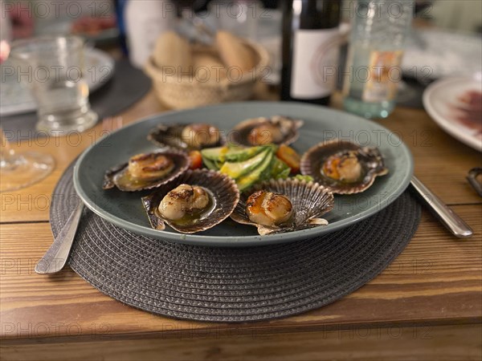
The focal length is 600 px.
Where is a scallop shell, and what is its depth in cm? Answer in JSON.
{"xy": [300, 202], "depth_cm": 55.4}
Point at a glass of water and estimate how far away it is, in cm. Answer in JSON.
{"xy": [55, 82], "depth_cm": 74.5}
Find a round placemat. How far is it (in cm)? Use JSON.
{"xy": [230, 268], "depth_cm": 50.5}
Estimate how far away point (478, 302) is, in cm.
48.4
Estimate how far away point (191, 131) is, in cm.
65.0
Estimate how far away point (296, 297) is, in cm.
48.2
